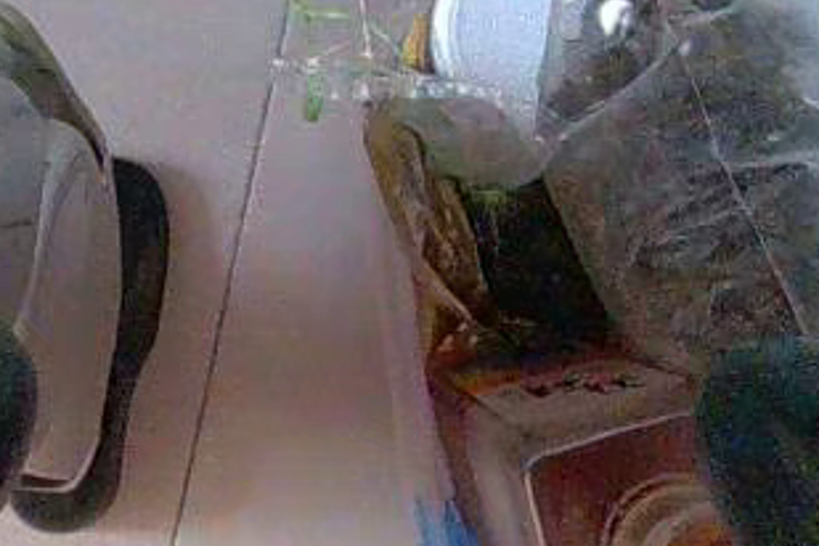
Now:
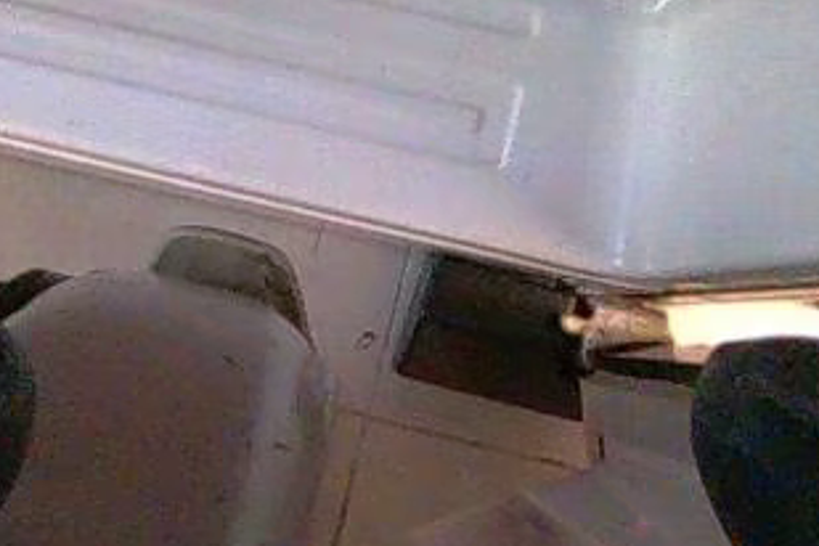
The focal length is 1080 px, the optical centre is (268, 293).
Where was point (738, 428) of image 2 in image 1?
on the gripper
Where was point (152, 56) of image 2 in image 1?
out of view
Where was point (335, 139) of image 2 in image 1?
out of view
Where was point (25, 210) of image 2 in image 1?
out of view
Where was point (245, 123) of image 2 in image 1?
out of view
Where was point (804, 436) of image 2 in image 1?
on the gripper
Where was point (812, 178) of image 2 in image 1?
out of view
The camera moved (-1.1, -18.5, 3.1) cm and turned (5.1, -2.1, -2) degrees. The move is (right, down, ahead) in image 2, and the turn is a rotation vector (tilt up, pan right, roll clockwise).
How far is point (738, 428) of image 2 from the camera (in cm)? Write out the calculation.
Same point in image 1: it moves with the camera, so can't triangulate
Estimated depth ≈ 9.6 cm
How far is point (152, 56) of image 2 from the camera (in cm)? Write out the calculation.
Same point in image 1: out of view, so can't triangulate
Estimated depth ≈ 37.6 cm
